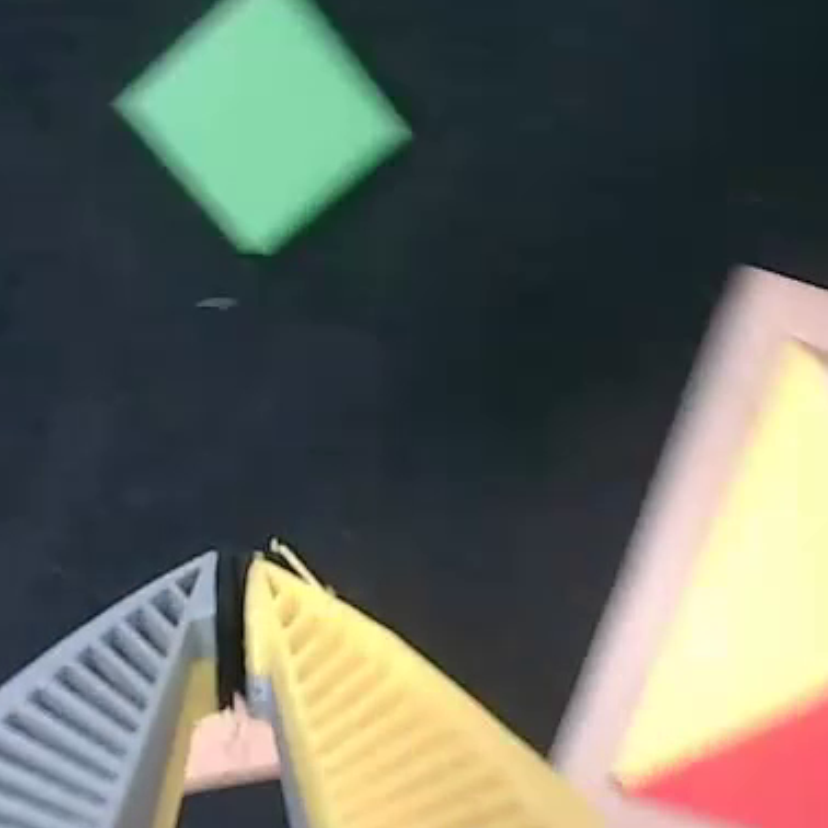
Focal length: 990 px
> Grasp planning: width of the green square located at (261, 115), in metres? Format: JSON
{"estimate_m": 0.038}
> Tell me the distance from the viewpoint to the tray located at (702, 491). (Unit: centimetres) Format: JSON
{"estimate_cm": 19.5}
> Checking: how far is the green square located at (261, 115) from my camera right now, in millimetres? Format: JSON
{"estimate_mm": 174}
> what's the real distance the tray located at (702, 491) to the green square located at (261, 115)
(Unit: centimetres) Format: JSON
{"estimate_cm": 11.1}
